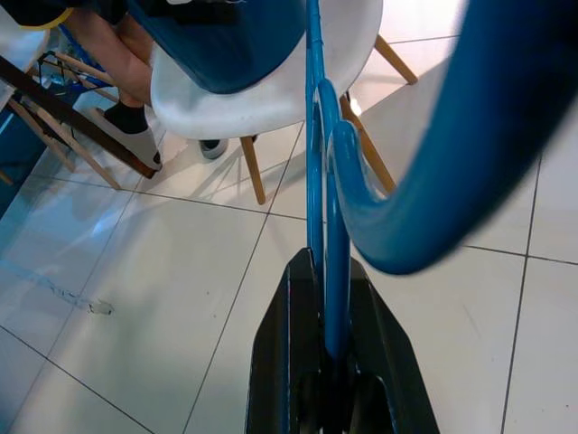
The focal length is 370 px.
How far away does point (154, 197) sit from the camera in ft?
3.810

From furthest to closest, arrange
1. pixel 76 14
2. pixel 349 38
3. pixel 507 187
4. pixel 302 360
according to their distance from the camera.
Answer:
pixel 76 14 → pixel 349 38 → pixel 302 360 → pixel 507 187

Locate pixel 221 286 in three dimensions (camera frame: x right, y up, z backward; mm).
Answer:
(-167, -190, -897)

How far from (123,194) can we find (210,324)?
616 mm

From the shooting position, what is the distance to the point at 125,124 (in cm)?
106.9

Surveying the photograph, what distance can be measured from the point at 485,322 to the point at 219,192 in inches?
28.21

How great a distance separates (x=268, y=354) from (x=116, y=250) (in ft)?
3.940

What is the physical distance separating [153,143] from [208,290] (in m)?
0.525

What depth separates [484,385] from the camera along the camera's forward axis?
1.957ft

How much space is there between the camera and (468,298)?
2.173 ft

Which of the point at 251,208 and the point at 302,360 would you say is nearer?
the point at 302,360

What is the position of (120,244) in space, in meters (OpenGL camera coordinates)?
(-0.523, -0.114, -1.137)

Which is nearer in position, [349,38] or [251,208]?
[349,38]

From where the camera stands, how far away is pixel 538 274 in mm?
635

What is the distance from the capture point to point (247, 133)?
0.578m

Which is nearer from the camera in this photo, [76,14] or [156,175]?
[76,14]

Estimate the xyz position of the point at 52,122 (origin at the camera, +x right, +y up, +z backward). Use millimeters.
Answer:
(-716, 254, -1114)

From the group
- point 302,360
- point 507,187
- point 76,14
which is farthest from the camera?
point 76,14

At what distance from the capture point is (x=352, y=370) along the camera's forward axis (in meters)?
0.064

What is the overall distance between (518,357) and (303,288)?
0.670 m

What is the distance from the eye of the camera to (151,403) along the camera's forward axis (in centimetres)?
84.1

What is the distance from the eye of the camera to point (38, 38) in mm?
1018
